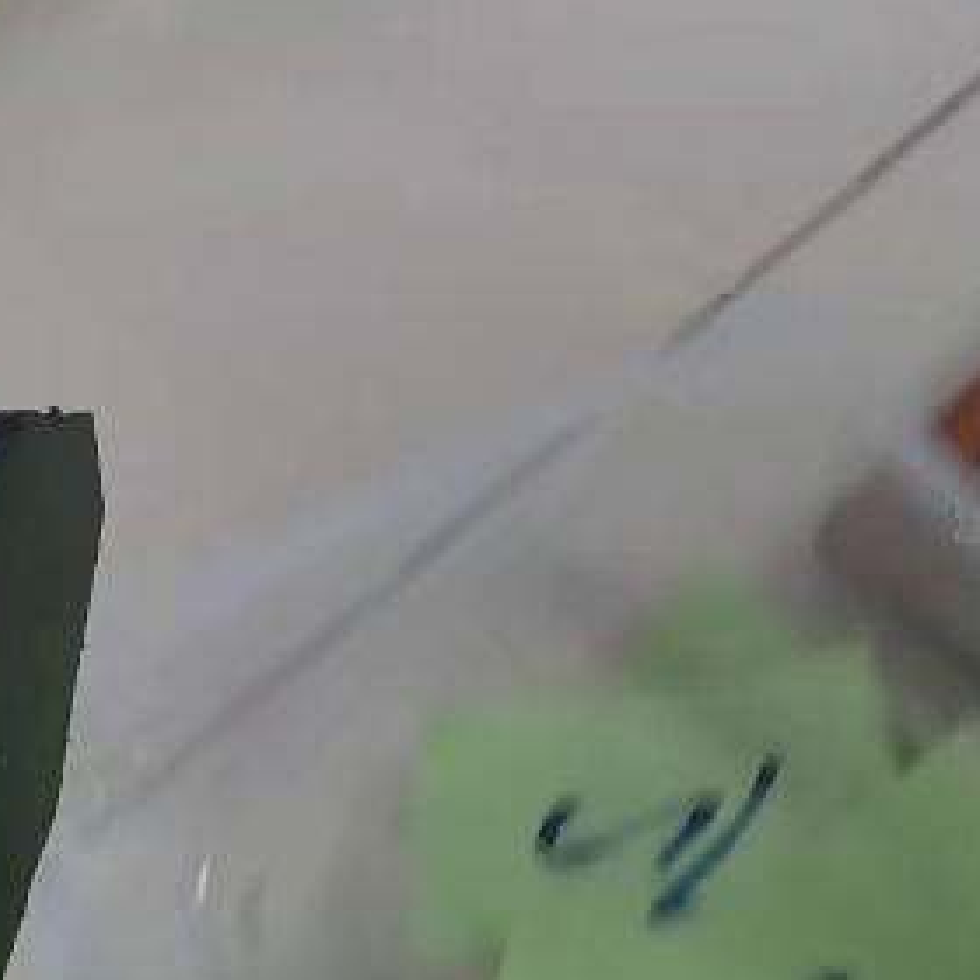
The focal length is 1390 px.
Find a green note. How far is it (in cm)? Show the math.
Pixel: (621, 803)
Edges: (413, 841), (894, 769)
Apparent span = √((894 − 413)² + (841 − 769)²) = 486 px
Real span ≈ 7.1 cm
Depth = focal length × real span ÷ apparent span = 1390 × 7.1 ÷ 486 = 20.3 cm
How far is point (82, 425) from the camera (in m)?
0.101
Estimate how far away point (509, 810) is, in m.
0.204
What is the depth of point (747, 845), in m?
0.191
